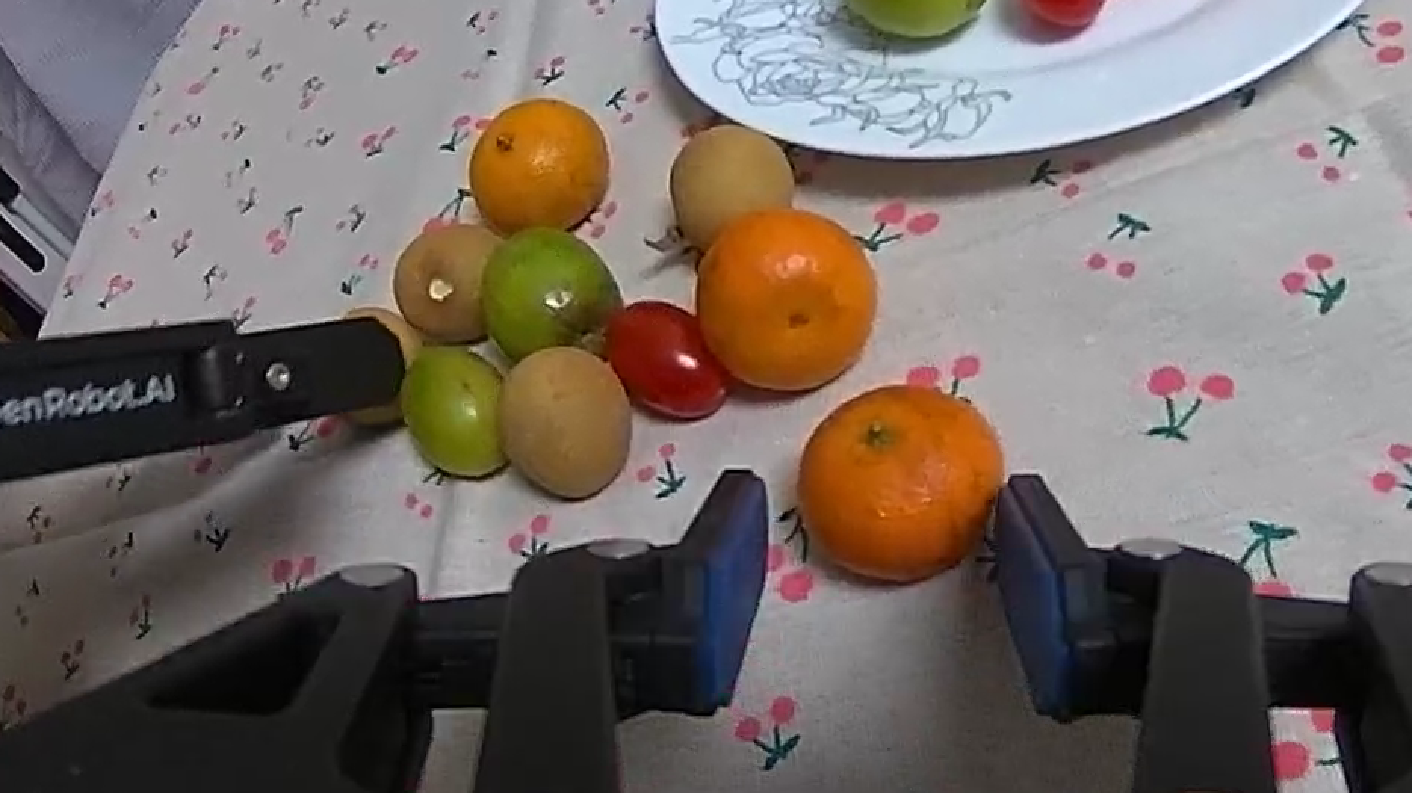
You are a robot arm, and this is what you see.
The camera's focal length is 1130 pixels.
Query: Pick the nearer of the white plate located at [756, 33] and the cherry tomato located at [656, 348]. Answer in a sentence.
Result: Of the cherry tomato located at [656, 348] and the white plate located at [756, 33], the one nearer the lens is the cherry tomato.
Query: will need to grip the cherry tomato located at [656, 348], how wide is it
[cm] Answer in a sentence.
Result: The breadth of the cherry tomato located at [656, 348] is about 1.8 cm.
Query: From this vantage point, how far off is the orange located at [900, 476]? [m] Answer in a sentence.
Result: The orange located at [900, 476] has a depth from the camera of 0.164 m.
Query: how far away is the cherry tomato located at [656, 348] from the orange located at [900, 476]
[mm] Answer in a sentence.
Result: distance from the orange located at [900, 476] to the cherry tomato located at [656, 348] is roughly 65 mm
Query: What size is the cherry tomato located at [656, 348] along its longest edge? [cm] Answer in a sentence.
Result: From one end to the other, the cherry tomato located at [656, 348] is roughly 2.5 cm.
